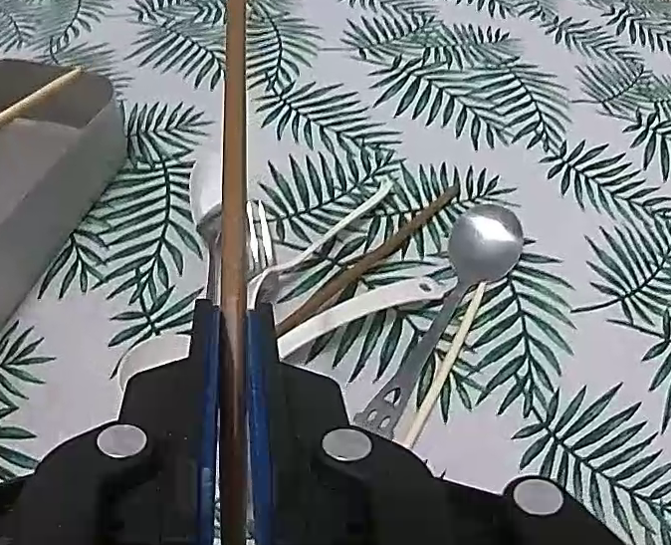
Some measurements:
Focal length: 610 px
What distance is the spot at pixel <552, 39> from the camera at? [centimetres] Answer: ~52.1 cm.
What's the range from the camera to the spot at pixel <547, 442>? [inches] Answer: ~11.1 in.
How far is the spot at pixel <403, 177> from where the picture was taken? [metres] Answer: ~0.392 m.
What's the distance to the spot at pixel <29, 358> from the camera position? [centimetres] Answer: ~28.9 cm.
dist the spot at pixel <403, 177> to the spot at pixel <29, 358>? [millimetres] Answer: ~250 mm.
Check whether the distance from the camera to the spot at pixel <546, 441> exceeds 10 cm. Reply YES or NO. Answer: YES.
